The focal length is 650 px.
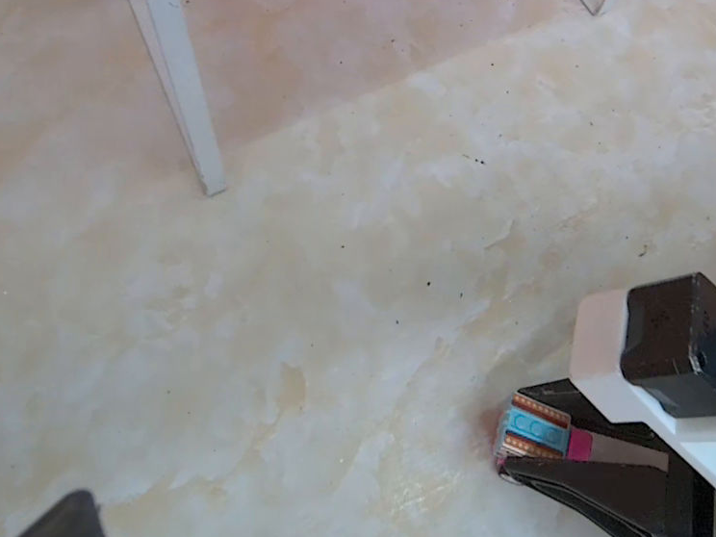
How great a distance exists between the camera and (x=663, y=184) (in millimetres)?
380

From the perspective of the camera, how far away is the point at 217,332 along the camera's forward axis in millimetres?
347

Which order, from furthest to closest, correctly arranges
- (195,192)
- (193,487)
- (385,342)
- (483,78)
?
(483,78) → (195,192) → (385,342) → (193,487)

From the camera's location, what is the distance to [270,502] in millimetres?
323

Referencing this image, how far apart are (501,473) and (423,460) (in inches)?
1.48

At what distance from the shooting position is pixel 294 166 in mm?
378

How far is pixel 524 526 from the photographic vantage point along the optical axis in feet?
1.054

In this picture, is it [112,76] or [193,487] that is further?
[112,76]

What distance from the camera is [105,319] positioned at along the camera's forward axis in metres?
0.347

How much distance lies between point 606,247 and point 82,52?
0.333 metres

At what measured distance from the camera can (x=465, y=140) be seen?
0.387 metres

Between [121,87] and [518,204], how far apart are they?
245 mm

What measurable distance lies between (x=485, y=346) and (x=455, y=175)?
95 mm

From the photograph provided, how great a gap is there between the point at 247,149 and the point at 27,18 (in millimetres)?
164

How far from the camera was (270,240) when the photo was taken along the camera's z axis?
1.190 feet

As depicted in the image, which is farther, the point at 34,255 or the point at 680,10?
the point at 680,10

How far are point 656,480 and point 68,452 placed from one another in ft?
0.839

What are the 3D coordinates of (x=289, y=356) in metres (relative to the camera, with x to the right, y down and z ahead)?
(-0.033, 0.039, 0.344)

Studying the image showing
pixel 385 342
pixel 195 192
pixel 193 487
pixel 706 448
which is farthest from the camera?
pixel 195 192

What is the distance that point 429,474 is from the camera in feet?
1.074

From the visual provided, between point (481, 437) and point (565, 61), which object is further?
point (565, 61)

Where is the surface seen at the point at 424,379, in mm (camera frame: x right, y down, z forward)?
(36, 51, 341)

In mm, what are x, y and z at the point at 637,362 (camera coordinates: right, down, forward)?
(81, 25, 187)
